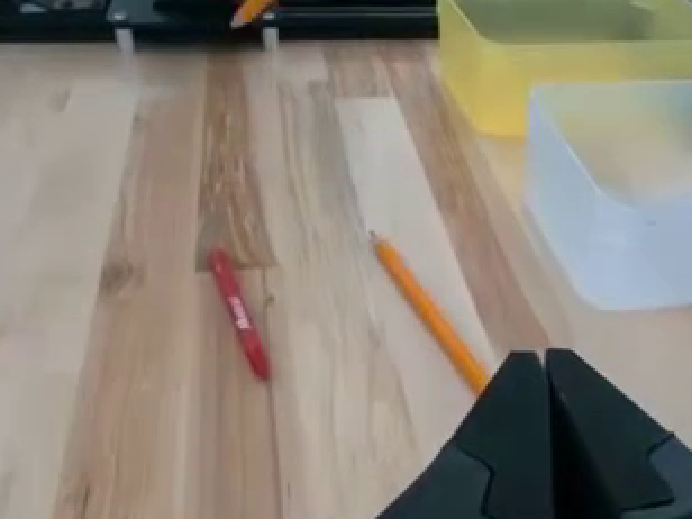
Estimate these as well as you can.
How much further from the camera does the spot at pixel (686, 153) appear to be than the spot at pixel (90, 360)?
approximately 12.4 cm
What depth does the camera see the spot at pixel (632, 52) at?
approximately 45.4 cm
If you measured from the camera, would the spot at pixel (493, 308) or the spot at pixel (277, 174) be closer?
the spot at pixel (493, 308)
